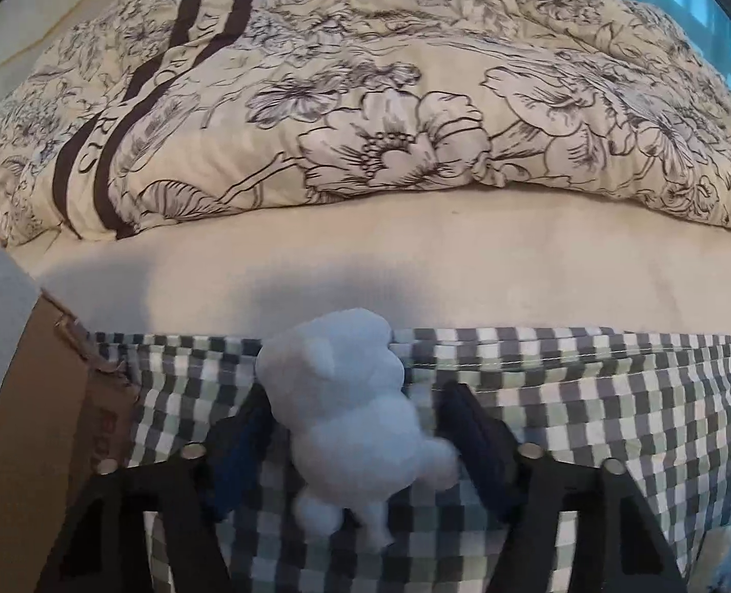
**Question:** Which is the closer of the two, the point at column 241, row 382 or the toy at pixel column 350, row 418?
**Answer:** The toy at pixel column 350, row 418 sits closer.

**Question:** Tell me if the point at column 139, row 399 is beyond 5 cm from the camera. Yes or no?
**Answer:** yes

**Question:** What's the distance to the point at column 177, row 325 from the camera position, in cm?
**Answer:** About 15.2 cm from the camera.

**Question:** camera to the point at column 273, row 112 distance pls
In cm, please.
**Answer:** Roughly 16.8 cm.

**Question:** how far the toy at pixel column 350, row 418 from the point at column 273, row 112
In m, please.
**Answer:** That's roughly 0.180 m.

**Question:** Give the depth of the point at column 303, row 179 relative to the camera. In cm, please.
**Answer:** Depth: 18.2 cm.

